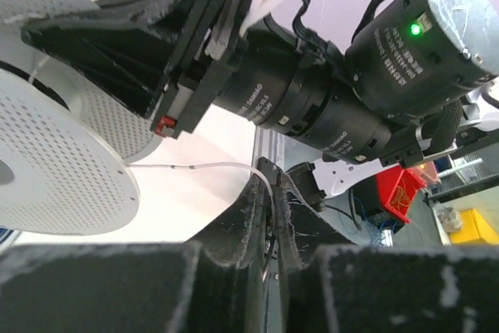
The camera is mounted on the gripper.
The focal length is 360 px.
How far away from the viewer does the white perforated spool flange near (52, 186) sit? Roughly is fine. Tell me briefly.
The camera sees the white perforated spool flange near (52, 186) at a depth of 20 cm.
Left or right: which way must the jaws travel to line up with the white perforated spool flange near (52, 186)? Tell me briefly.
To grasp the white perforated spool flange near (52, 186), the jaws have to slide left.
